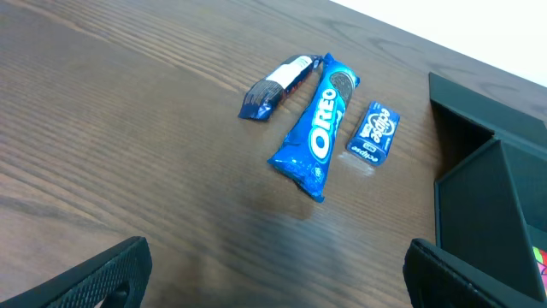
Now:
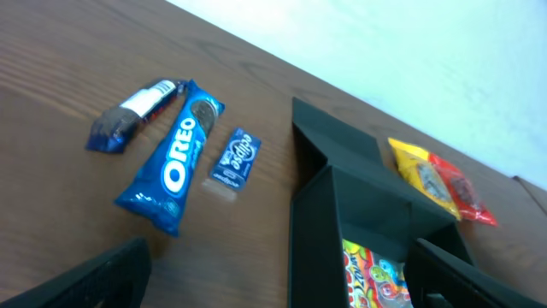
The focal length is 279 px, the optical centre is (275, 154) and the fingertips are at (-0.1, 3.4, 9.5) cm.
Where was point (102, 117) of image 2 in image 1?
[252, 89]
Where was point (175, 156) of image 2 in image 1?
[320, 124]
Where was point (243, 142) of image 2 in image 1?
[381, 116]
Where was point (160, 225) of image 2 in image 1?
[306, 189]
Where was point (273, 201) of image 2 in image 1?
[415, 181]
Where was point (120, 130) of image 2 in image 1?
[268, 100]
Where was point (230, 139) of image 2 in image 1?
[367, 112]
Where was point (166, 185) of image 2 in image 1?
[313, 151]
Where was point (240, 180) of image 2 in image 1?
[381, 155]
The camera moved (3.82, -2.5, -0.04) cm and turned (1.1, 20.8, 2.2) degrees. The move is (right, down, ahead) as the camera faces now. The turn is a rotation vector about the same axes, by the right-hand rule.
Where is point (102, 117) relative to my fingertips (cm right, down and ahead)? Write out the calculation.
Match in image 1: (252, 89)
Lens distortion: small, but the point shifts too little to triangulate reliably
Estimated depth ≈ 26.4 cm
Right of the camera ≈ -16.6 cm
Down from the camera ≈ -3.6 cm
From the fingertips = (right, down, depth) - fingertips = (-16.6, -3.6, 26.4) - (-0.1, 3.4, 9.5) = (-16.5, -7.0, 16.9) cm
Is that point where the fingertips would close? no
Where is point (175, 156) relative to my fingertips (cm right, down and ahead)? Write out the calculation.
Match in image 1: (320, 124)
Lens distortion: small
With the camera's turn undone = (320, 124) rotated by (-1.1, -20.8, -2.2) degrees = (216, 129)
Shift in x = 216 - 175 = 41 px
Pixels from centre = 216 - 275 = -59 px
Depth = (focal length × move right - pixels from centre × move ahead) / shift = (279 × 3.82 - (-59) × (-0.04)) / 41 = (1065.78 - 2.36) / 41 = 1063.42 / 41 = 25.9 cm
Right of the camera = (x - centre x) × depth / focal length = (175 - 275) × 25.9 / 279 = -9.3 cm
Down from the camera = (y - centre y) × depth / focal length = (156 - 154) × 25.9 / 279 = 0.2 cm
From the fingertips = (right, down, depth) - fingertips = (-9.3, 0.2, 25.9) - (-0.1, 3.4, 9.5) = (-9.2, -3.2, 16.4) cm
Is that point where the fingertips would close? no
